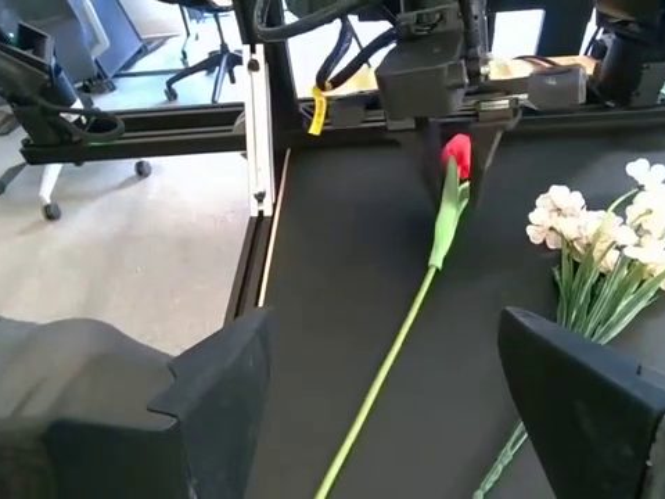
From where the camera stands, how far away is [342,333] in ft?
1.004

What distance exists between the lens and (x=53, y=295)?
4.932 feet

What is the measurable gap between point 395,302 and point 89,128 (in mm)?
414

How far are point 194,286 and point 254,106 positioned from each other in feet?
3.734

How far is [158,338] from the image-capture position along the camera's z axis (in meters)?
1.326

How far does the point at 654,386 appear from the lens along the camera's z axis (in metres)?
0.065

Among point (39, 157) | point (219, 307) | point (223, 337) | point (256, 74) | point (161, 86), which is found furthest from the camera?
point (161, 86)

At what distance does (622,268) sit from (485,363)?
4.70 inches

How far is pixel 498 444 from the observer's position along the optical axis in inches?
9.50

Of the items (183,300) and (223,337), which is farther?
(183,300)

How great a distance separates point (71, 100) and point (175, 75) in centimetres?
231.1

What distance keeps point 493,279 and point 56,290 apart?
62.23 inches

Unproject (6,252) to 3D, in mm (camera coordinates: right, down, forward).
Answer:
(-1184, 13, 1687)

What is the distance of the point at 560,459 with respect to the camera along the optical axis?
0.262ft

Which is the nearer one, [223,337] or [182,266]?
[223,337]

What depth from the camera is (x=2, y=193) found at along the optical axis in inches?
77.18

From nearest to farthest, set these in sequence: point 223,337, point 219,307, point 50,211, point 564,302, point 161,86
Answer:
point 223,337 < point 564,302 < point 219,307 < point 50,211 < point 161,86

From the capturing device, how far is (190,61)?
269.5cm

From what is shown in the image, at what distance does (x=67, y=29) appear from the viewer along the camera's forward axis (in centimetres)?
178.7

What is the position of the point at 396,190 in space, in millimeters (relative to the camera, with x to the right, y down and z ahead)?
(60, -54, 413)

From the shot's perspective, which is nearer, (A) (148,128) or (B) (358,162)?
(B) (358,162)

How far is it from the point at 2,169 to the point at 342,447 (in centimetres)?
243.6

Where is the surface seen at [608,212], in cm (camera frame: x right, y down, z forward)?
(20.4, -2.7, 32.2)
